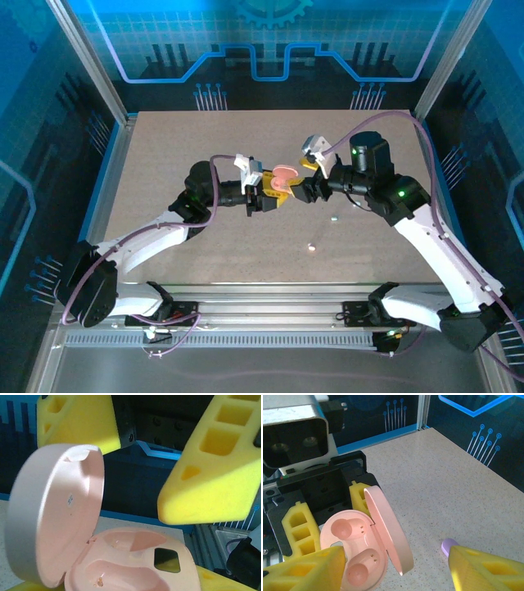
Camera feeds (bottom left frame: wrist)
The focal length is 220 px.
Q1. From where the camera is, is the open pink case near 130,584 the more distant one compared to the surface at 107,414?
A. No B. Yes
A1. A

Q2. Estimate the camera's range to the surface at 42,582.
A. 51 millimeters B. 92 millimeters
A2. A

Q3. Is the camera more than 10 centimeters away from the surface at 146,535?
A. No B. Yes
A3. A

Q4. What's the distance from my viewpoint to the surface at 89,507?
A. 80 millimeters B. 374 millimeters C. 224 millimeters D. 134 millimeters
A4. A

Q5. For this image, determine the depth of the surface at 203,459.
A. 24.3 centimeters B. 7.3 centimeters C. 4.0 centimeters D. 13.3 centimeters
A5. B

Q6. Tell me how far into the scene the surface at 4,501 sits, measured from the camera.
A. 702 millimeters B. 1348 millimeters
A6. A

